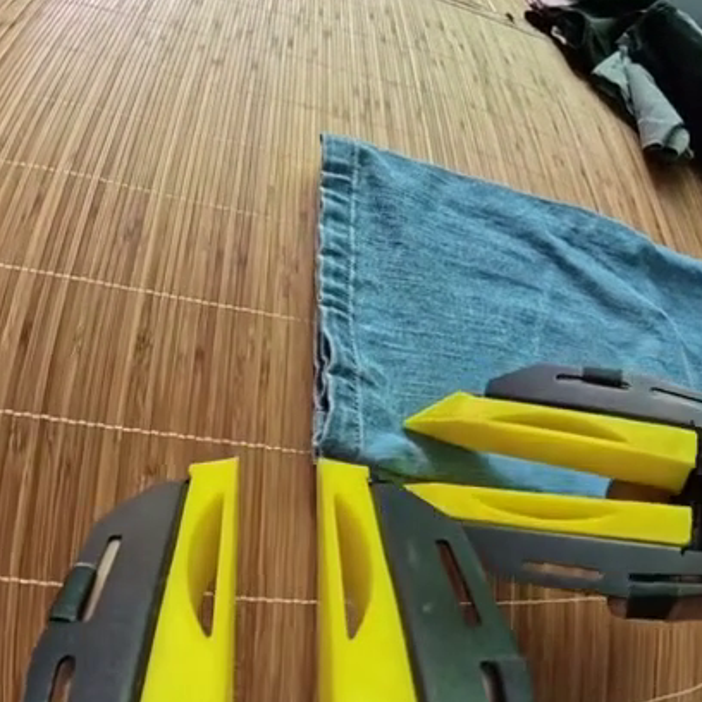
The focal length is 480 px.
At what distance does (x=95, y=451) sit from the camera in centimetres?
21.7

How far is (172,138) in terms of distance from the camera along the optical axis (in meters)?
0.323

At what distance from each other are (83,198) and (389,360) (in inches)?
8.49

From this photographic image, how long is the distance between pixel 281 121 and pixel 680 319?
413 millimetres

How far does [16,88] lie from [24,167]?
86 millimetres

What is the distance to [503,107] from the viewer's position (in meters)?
0.498

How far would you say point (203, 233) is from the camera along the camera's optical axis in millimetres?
301

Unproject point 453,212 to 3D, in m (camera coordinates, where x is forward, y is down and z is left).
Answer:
(0.373, -0.108, -0.079)

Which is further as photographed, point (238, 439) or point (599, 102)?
point (599, 102)

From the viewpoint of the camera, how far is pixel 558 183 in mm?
470

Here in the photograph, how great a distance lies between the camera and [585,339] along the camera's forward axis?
37.4 cm

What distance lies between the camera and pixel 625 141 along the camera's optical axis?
1.896 ft

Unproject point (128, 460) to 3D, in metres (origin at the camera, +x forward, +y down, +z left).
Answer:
(0.224, 0.052, 0.113)

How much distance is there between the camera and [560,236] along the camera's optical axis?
16.14 inches

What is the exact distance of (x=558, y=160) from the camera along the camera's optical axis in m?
0.489

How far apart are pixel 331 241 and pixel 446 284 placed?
0.281ft

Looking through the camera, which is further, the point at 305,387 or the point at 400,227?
the point at 400,227

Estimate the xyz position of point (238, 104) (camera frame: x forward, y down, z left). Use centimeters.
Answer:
(36.8, -20.2, 8.2)

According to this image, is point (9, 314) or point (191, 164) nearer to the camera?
point (9, 314)

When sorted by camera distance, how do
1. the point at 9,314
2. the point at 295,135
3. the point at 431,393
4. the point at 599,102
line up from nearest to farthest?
the point at 9,314, the point at 431,393, the point at 295,135, the point at 599,102

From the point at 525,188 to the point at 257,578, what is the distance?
407mm

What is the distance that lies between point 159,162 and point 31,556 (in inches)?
10.24

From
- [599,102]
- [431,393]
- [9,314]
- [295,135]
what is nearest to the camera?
[9,314]
